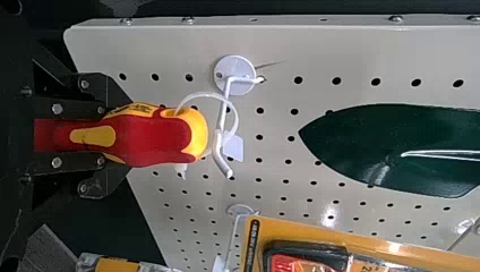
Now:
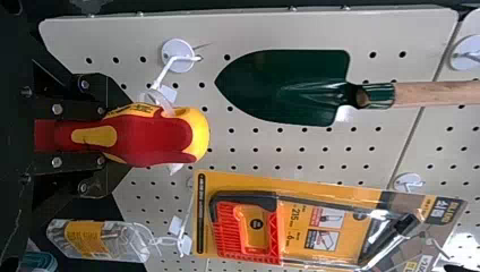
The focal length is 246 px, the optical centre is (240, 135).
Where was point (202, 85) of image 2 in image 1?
[260, 111]
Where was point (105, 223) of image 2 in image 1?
[141, 266]
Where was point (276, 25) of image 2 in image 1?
[373, 42]
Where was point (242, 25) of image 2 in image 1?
[326, 41]
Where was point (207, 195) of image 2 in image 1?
[260, 243]
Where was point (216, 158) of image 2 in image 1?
[265, 189]
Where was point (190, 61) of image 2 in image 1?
[250, 83]
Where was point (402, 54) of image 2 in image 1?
out of view
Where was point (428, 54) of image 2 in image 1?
out of view
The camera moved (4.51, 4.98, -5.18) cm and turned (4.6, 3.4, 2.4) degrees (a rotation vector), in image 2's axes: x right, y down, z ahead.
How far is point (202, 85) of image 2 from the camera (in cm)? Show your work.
In image 1: (260, 111)
Lens distortion: small
With the camera's turn undone = (260, 111) rotated by (-4.6, -3.4, -2.4) degrees = (245, 130)
Shift in y = 130 − 85 = 45 px
Pixels from centre = 130 − 135 = -5 px
Depth = (focal length × move down − pixels from centre × move ahead) ÷ shift = (246 × 4.98 − (-5) × (-5.18)) ÷ 45 = (1225.08 − 25.9) ÷ 45 = 1199.18 ÷ 45 = 26.6 cm
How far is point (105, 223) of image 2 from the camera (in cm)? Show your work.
In image 1: (141, 266)
Lens distortion: small
With the camera's turn undone = (141, 266) rotated by (-4.6, -3.4, -2.4) degrees = (125, 301)
Shift in y = 301 − 223 = 78 px
Pixels from centre = 301 − 135 = 166 px
Depth = (focal length × move down − pixels from centre × move ahead) ÷ shift = (246 × 4.98 − 166 × (-5.18)) ÷ 78 = (1225.08 − (-859.88)) ÷ 78 = 2084.96 ÷ 78 = 26.7 cm
